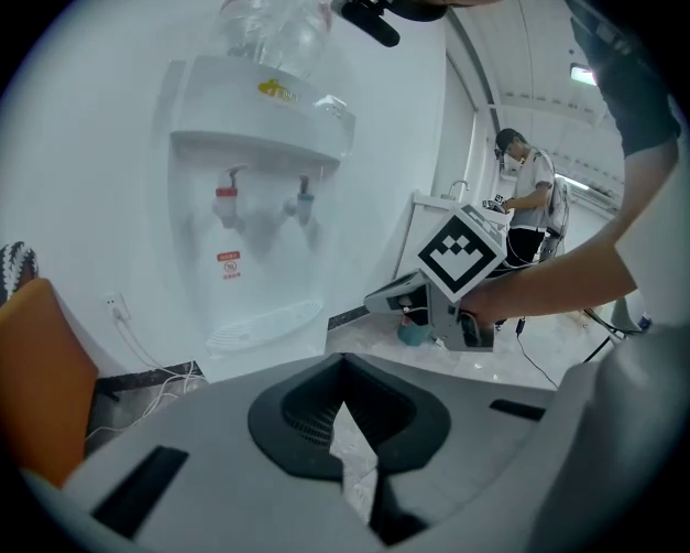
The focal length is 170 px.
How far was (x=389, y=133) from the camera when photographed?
1.952 ft

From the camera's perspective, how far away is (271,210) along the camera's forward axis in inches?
9.41

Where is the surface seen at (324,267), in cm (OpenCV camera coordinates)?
(-4.4, -2.0, 34.8)

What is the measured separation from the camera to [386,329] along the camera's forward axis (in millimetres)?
1008

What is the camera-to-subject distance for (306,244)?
1.012 feet

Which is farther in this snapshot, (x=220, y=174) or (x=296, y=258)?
(x=296, y=258)

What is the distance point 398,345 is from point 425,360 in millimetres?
171

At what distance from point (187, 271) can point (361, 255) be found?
0.710 meters

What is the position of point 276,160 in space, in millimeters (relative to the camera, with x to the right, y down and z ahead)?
(-96, -165, 198)

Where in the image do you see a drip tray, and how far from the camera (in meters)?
[262,322], 0.284 meters

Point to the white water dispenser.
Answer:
(255, 214)

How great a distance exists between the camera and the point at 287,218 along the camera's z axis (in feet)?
0.864

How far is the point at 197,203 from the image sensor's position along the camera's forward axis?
0.526 feet

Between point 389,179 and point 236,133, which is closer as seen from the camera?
point 236,133

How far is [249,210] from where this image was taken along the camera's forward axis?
0.215 meters

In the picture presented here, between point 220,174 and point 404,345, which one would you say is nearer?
point 220,174

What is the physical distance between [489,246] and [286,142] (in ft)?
0.844

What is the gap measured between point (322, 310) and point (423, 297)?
0.814 feet

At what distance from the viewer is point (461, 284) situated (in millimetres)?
133
